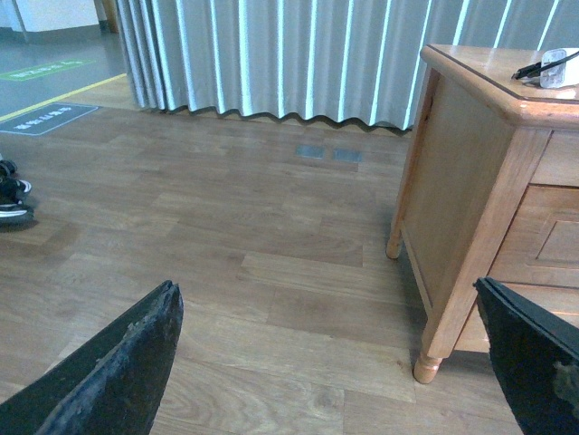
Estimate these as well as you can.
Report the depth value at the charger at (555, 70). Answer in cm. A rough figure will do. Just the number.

39

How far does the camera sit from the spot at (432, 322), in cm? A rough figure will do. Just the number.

60

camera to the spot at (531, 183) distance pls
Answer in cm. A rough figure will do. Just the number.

42

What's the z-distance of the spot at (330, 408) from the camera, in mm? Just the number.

639

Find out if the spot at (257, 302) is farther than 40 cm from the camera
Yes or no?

Yes.

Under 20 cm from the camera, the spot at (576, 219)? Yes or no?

No.

